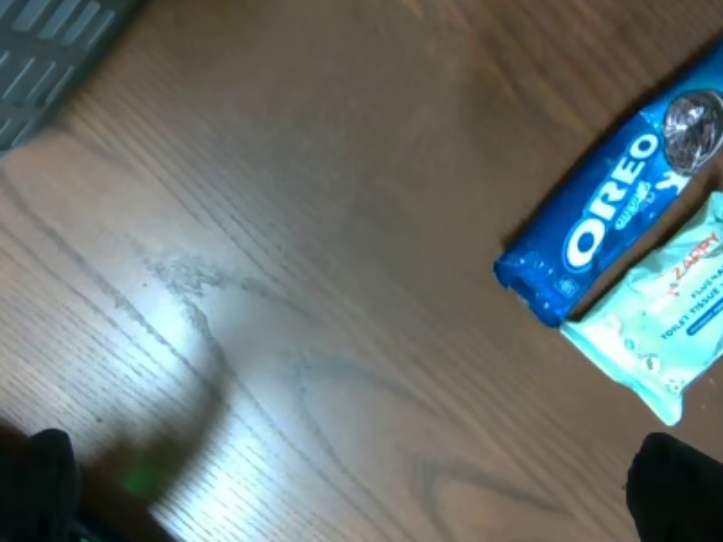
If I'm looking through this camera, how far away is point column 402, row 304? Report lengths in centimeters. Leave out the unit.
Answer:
37.1
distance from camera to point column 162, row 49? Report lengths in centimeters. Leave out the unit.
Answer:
34.3
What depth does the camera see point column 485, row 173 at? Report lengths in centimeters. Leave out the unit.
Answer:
35.7
